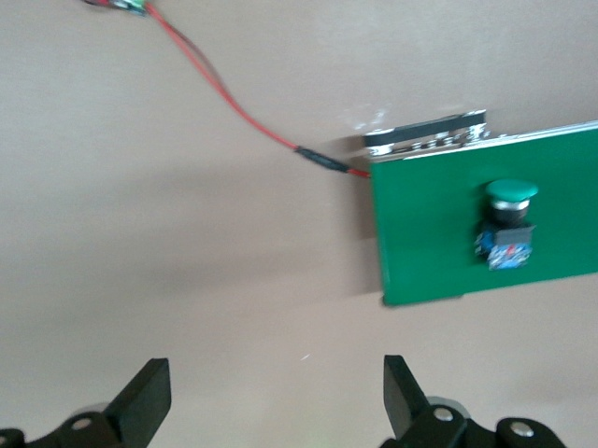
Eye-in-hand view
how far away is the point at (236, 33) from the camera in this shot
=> About 13.6 inches.
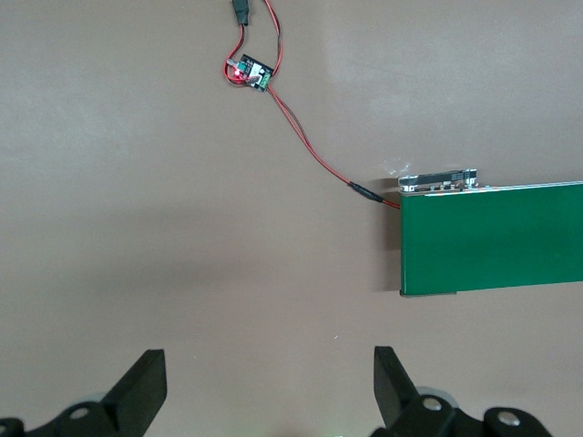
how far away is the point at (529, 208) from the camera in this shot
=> About 19.4 inches.
